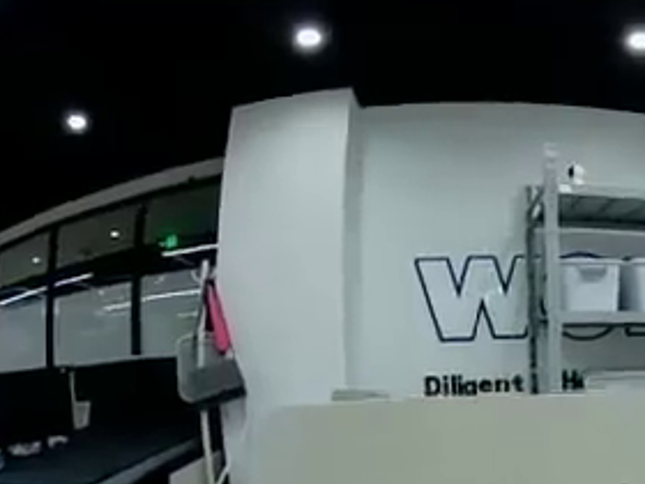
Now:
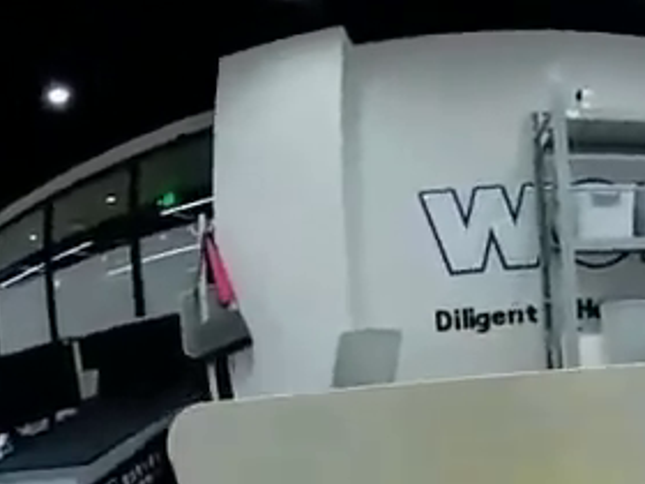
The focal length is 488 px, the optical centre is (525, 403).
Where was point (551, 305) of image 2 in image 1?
[537, 375]
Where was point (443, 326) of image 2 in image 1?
[431, 391]
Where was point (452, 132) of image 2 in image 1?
[449, 201]
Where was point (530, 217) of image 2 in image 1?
[520, 289]
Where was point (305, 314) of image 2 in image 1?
[298, 369]
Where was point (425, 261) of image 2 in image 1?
[416, 326]
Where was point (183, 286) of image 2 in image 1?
[181, 330]
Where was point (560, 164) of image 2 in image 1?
[550, 238]
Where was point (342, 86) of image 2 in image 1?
[347, 147]
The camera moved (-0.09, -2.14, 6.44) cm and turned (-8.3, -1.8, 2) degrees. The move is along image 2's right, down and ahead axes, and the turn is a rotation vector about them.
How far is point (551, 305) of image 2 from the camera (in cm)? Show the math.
Same point in image 1: (537, 375)
Lens distortion: small
Corrected for the turn = (537, 375) rotated by (8.3, 1.8, -2) degrees = (551, 302)
Shift in y = 302 - 305 = -3 px, too small to triangulate
Estimated depth ≈ 247.8 cm
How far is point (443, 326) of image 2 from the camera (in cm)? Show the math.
Same point in image 1: (431, 391)
Lens distortion: small
Corrected for the turn = (431, 391) rotated by (8.3, 1.8, -2) degrees = (444, 323)
Shift in y = 323 - 326 = -3 px, too small to triangulate
Estimated depth ≈ 248.6 cm
